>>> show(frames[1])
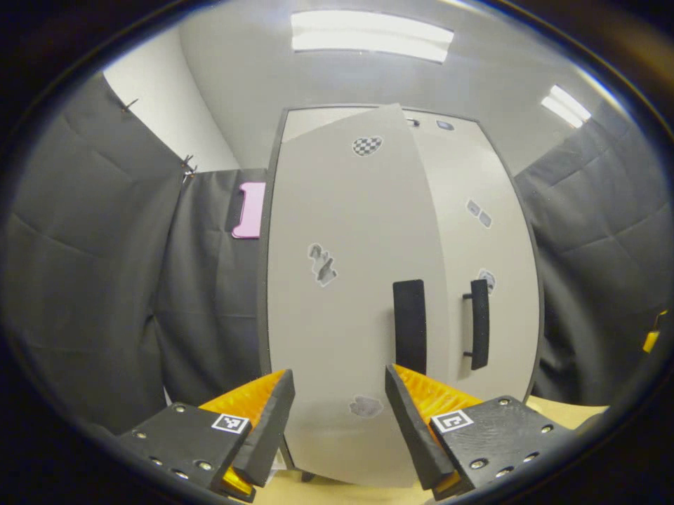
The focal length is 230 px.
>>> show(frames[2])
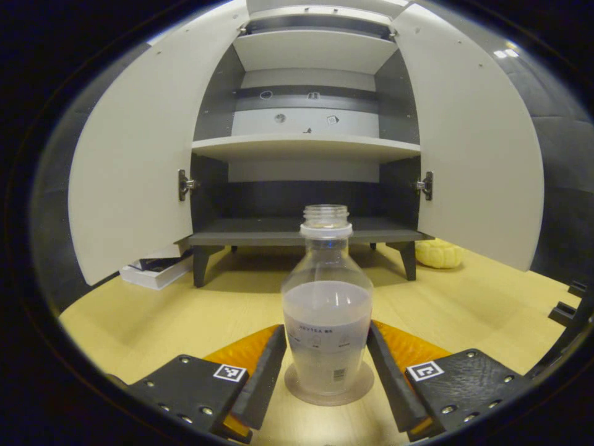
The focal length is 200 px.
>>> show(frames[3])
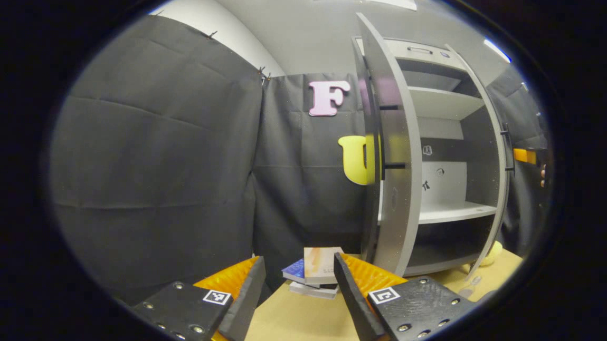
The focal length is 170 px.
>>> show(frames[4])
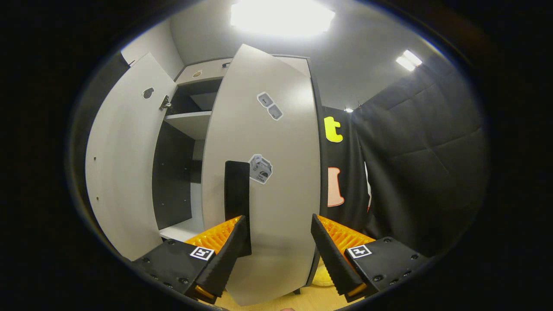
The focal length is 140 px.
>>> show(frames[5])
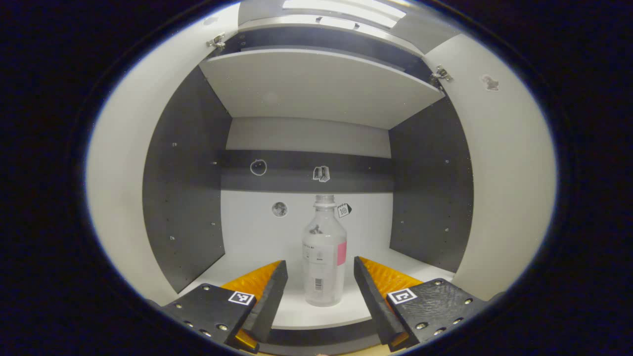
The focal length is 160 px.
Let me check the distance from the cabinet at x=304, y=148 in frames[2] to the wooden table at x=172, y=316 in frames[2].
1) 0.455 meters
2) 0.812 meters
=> 1
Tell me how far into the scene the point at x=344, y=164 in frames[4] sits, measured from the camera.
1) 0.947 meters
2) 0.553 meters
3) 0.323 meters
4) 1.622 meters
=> 1
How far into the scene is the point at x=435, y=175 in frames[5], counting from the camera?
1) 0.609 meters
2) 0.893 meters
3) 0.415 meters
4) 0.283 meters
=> 4
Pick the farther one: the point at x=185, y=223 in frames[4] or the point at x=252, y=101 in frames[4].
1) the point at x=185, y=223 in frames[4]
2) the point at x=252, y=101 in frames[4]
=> 1
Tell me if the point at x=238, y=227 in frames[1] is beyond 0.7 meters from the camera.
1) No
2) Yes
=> 2
